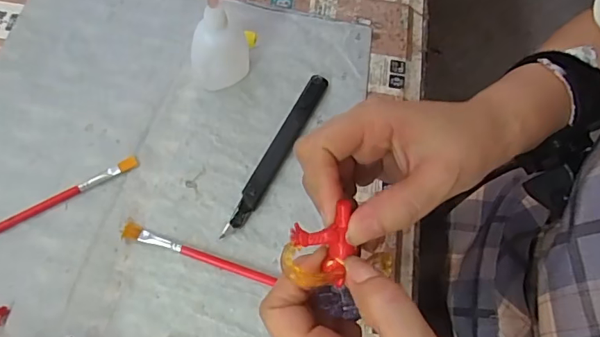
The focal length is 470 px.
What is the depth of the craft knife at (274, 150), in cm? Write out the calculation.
Edge pixels: (320, 75), (222, 237)
Real span parallel to the image plane ≈ 14.3 cm
Span in the image = √((320 - 222)² + (237 - 75)²) = 189 px
Depth = focal length · real span / span in the image = 470 · 14.3 / 189 = 35.6 cm
